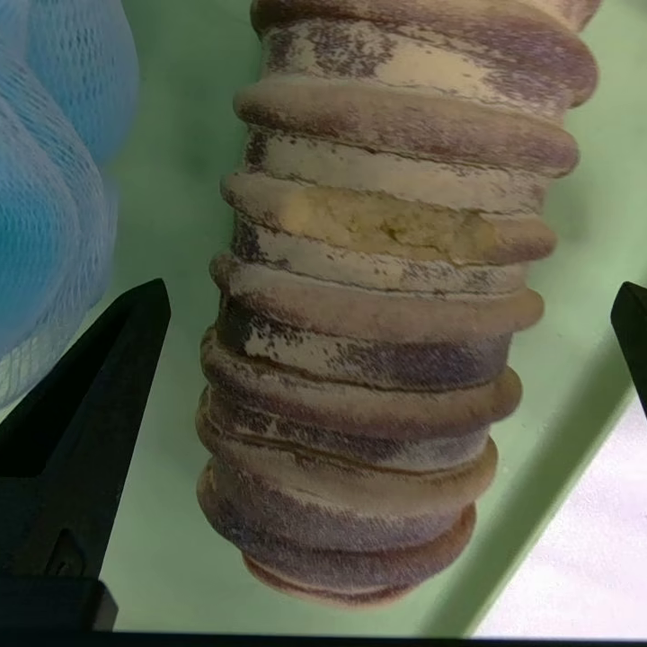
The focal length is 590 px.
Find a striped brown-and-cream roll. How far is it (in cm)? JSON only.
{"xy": [411, 146], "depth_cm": 9.3}
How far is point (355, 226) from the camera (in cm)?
9.9
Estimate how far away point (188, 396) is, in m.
0.15
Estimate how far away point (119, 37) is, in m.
0.11
